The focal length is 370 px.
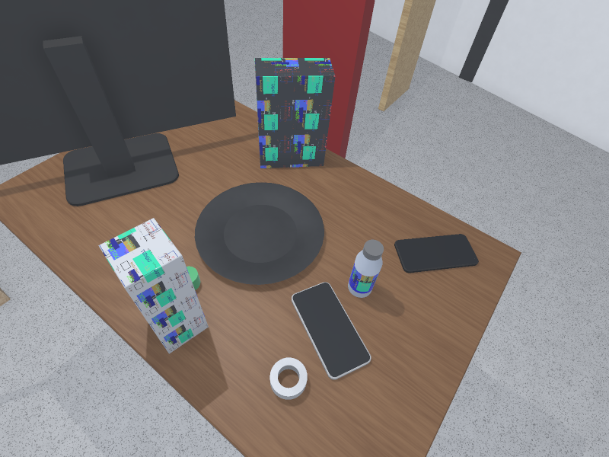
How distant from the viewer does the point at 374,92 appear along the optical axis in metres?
2.763

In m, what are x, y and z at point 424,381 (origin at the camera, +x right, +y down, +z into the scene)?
(0.182, 0.233, 0.561)

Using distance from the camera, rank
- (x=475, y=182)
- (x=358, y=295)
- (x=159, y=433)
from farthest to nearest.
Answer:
(x=475, y=182) > (x=159, y=433) > (x=358, y=295)

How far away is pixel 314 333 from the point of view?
58.9 cm

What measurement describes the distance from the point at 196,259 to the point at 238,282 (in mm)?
100

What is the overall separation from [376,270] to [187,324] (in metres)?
0.297

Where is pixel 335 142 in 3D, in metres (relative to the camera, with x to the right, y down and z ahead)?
(0.156, -0.437, 1.862)

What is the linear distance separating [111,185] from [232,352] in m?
0.440

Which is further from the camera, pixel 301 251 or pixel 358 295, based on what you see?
pixel 301 251

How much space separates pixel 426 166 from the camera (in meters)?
2.287

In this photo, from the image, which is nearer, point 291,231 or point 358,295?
point 358,295

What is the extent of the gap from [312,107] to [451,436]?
1.318m

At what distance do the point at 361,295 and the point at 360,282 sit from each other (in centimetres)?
3.9

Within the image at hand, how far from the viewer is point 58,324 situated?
1.548m

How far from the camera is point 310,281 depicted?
2.154 feet

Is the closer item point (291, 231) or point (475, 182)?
point (291, 231)

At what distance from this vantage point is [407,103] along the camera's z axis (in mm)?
2701

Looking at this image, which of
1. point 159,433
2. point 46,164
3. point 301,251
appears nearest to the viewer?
point 301,251

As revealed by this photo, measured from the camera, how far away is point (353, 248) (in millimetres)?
706

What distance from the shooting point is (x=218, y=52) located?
695 millimetres

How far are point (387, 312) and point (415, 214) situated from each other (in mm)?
240

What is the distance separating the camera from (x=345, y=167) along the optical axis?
2.766 ft

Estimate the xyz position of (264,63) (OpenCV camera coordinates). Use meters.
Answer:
(-0.074, -0.305, 0.681)
